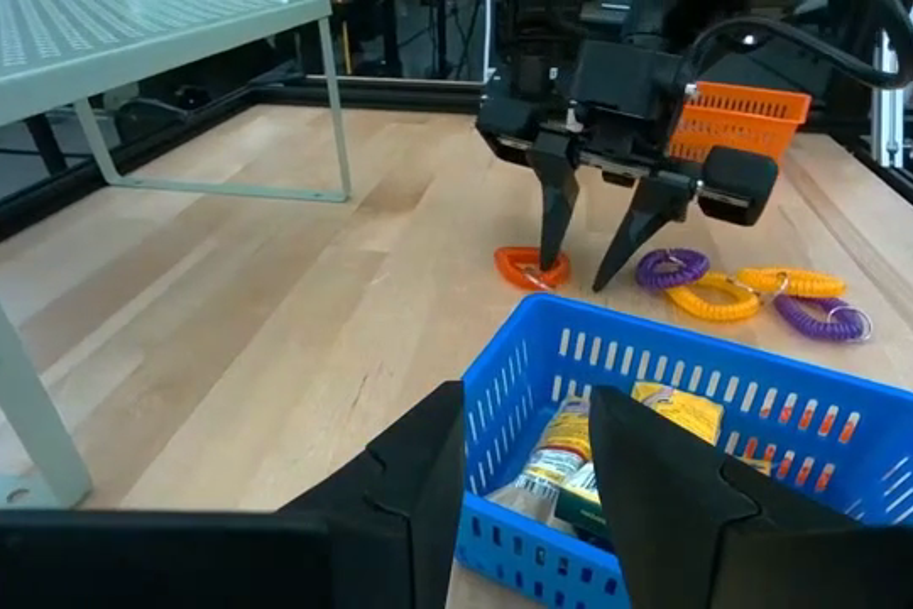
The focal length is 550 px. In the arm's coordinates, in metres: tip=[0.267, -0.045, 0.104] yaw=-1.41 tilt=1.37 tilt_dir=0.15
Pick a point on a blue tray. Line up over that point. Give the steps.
Blue tray: at (738, 415)
Where the gripper would land: below the picture
Gap right in the picture ≈ 0.110 m
Gap up in the picture ≈ 0.095 m
Picture right, in the arm's axes = (cos(yaw), sin(yaw)) = (cos(-1.41), sin(-1.41)) = (0.160, -0.987)
Picture up, in the arm's axes = (-sin(yaw), cos(yaw)) = (0.987, 0.160)
Move = gap right × picture right + gap up × picture up = 0.110 × (0.160, -0.987) + 0.095 × (0.987, 0.160) = (0.111, -0.093) m
New position = tip + move = (0.267, -0.045) + (0.111, -0.093) = (0.378, -0.138) m
Distance to move = √(0.111² + (-0.093)²) = 0.145 m
Lined up already (within 0.02 m)? 0.145 ≥ 0.02, so no
